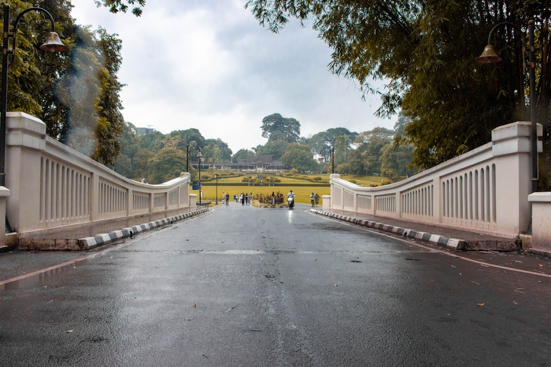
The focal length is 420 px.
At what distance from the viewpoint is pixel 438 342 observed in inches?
115

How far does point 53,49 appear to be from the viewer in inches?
334

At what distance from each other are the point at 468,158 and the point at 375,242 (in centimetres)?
288

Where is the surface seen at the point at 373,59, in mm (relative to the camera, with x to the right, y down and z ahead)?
(2920, -3718, 12500)

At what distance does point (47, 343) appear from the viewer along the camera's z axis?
112 inches

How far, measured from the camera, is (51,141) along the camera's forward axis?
327 inches

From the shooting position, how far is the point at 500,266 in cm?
594

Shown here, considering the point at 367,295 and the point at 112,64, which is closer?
the point at 367,295

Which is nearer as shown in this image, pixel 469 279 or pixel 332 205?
pixel 469 279

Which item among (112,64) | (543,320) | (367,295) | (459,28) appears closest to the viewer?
(543,320)

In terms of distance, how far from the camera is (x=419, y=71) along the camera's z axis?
10422 mm

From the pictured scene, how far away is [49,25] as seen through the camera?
18.4 metres

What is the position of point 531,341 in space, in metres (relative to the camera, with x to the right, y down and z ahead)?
(1.80, 1.12, 2.94)

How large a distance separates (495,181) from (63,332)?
8.03m

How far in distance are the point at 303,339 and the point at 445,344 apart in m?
0.97

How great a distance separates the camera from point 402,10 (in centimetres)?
1130

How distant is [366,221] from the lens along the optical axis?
1428 cm

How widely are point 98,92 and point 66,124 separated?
7.19 ft

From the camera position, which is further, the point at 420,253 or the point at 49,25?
the point at 49,25

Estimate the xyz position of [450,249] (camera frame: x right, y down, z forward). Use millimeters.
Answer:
(3211, 1214, 7684)

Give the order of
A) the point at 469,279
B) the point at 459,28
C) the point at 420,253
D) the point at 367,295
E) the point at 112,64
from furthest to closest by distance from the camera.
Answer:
the point at 112,64
the point at 459,28
the point at 420,253
the point at 469,279
the point at 367,295

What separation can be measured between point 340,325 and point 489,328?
1.15 metres

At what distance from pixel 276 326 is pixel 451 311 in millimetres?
1586
